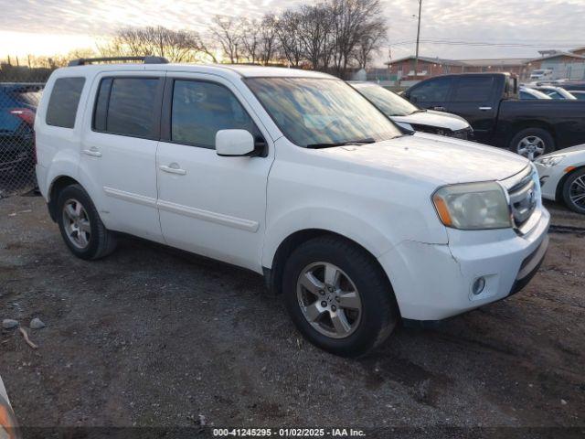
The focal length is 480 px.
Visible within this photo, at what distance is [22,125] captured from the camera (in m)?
8.20

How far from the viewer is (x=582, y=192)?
21.0 ft

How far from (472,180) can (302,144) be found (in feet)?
3.55

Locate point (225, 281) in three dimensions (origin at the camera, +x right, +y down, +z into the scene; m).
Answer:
(-0.61, 0.56, 4.38)

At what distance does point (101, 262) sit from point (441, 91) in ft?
27.4

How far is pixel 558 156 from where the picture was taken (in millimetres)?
6570

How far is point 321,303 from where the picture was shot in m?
3.12

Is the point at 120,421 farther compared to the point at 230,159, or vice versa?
the point at 230,159

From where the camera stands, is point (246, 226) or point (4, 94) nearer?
point (246, 226)

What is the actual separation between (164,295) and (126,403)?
1.44 metres

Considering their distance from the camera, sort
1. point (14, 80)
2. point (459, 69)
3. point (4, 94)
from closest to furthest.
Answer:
point (4, 94), point (14, 80), point (459, 69)

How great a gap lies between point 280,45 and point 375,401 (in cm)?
5784

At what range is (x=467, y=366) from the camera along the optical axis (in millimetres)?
3066

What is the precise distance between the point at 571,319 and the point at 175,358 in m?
2.91

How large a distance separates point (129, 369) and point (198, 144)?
1627 mm

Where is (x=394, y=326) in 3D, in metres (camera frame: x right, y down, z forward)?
(0.62, 0.65, 2.93)

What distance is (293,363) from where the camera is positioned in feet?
10.2

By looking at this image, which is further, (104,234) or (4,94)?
(4,94)

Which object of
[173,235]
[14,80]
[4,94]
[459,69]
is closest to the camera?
[173,235]

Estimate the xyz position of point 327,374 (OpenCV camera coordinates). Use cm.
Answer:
(22, 96, 298)

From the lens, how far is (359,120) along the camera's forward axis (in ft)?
12.5

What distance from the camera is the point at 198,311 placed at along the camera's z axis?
12.5 feet

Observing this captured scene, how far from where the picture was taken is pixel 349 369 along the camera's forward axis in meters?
3.04
